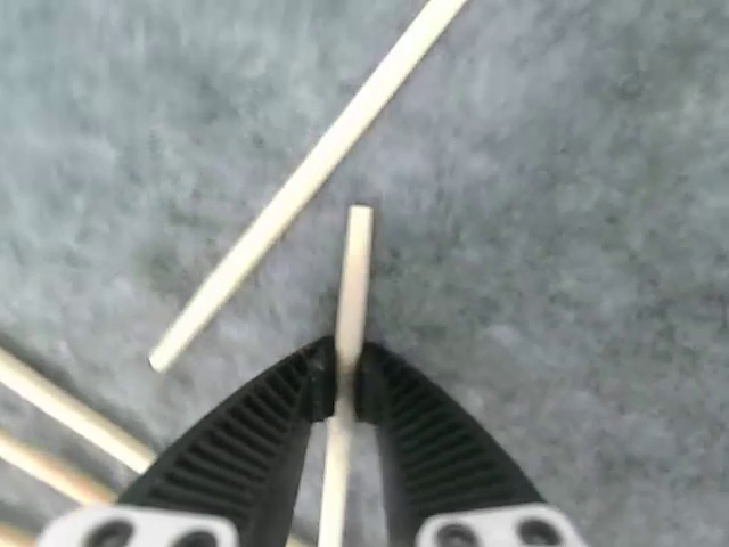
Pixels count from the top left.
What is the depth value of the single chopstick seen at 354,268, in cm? Close to 11.3 cm.
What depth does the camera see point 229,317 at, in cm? Close to 11.7 cm.
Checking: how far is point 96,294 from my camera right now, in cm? It's about 11.5 cm away.
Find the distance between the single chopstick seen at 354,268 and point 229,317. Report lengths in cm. 3.1 cm
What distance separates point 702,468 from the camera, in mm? The camera is 128 mm from point 702,468.
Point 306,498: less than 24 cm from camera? yes
